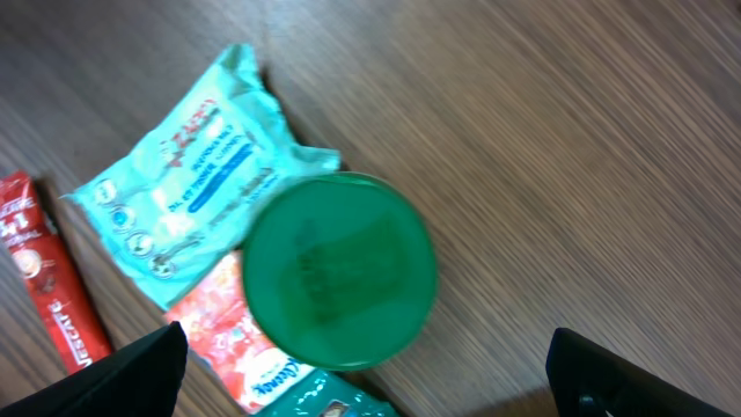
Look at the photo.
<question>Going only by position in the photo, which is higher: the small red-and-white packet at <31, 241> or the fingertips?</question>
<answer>The small red-and-white packet at <31, 241></answer>
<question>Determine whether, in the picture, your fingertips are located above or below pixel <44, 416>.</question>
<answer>Above</answer>
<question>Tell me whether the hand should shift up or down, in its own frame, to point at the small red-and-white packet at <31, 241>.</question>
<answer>Down</answer>
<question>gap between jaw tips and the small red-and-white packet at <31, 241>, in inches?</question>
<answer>Approx. 8.6 inches</answer>
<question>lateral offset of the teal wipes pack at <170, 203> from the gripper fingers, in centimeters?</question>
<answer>Left by 9.8 centimeters</answer>
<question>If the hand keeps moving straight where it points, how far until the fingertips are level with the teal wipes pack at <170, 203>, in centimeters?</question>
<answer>Approx. 9.6 centimeters</answer>
